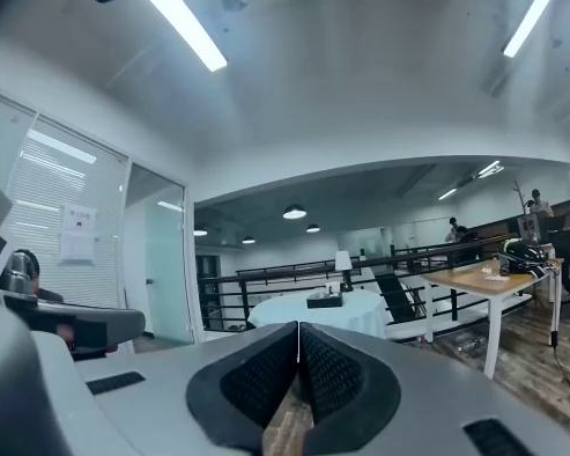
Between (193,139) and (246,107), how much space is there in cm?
104.8

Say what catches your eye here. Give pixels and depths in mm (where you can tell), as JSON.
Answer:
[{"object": "white cloth", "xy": [324, 314], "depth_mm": 958}, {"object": "light wooden table", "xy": [489, 286]}]

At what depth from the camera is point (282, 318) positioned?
0.982m

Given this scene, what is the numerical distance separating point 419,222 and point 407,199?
3.308ft

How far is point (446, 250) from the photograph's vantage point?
5.021 ft

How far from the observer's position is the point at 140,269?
2.416 m

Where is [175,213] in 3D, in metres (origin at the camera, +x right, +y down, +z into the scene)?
(-1.595, -0.223, 2.351)

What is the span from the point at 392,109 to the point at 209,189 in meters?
2.888

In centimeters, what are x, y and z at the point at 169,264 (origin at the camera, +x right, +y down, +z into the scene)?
(-166.2, 49.7, 225.4)

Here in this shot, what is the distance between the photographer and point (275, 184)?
2.326 metres

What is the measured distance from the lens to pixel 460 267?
4.464ft

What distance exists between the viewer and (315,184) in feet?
17.782

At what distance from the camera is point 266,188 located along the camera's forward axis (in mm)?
2400

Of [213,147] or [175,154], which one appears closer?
[175,154]

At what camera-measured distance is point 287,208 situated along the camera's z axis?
384.3 cm

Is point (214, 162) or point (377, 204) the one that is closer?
point (214, 162)

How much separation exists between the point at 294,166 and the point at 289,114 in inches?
36.26

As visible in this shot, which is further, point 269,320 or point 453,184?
point 453,184
